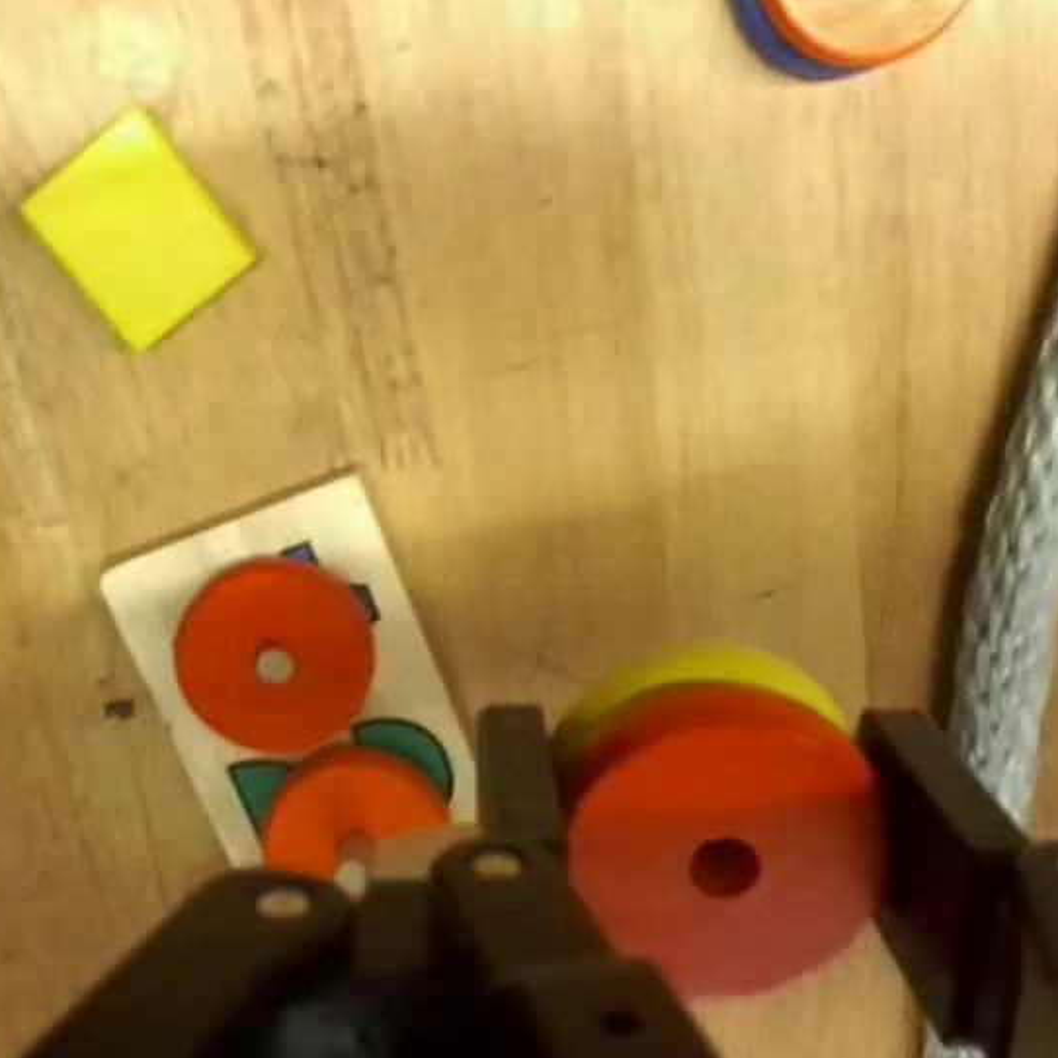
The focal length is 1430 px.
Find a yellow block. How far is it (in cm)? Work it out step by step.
Pixel: (141, 233)
Endpoints: (74, 154), (202, 306)
Span in pixels = sqrt((202 - 74)**2 + (306 - 154)**2) = 199 px
Actual span ~ 3.3 cm
Depth = focal length * actual span / span in pixels = 1430 * 3.3 / 199 = 23.7 cm
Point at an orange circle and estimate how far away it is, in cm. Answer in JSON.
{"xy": [725, 928], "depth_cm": 15.1}
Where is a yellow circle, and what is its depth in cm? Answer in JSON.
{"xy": [715, 668], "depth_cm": 15.9}
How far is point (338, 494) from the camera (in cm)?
26.7
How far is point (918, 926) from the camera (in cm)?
14.9
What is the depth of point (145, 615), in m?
0.280
